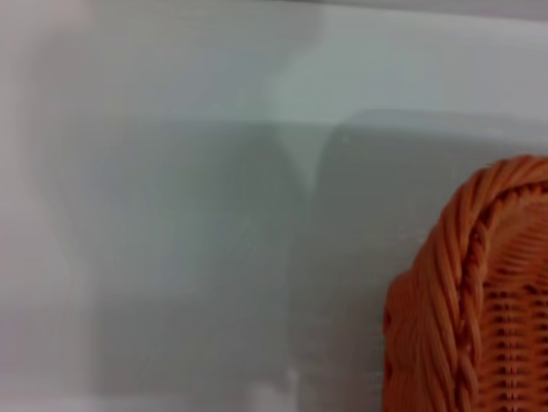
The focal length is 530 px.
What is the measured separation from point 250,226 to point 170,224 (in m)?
0.03

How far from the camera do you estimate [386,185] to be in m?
0.24

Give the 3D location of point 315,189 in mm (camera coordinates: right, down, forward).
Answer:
(18, -7, 236)

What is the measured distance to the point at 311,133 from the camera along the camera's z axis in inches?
9.44

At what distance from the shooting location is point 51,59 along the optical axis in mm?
220

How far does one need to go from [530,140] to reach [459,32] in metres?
0.06

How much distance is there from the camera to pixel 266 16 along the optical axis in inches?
9.51

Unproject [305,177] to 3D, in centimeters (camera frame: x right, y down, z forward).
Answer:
(1.4, -1.3, 23.6)

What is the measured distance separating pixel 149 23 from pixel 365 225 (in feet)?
0.42

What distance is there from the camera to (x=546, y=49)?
0.891ft

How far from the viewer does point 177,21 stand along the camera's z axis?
23.3cm

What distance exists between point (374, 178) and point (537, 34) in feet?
0.38

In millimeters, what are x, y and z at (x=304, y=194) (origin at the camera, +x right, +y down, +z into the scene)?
(13, -5, 235)

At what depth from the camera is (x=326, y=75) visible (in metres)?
0.24

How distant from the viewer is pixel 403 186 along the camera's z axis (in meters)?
0.24

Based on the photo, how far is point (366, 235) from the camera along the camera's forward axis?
23.5 centimetres

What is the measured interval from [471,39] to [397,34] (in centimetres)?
3.8

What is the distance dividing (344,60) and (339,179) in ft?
0.18
